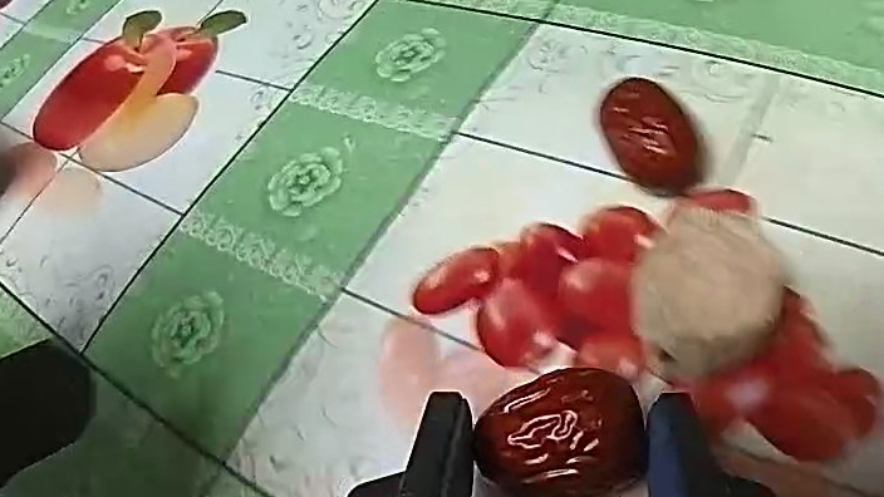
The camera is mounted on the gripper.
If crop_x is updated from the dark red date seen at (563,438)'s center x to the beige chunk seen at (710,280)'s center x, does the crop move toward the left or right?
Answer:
right
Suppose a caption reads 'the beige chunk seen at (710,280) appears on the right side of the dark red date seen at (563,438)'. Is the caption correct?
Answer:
yes
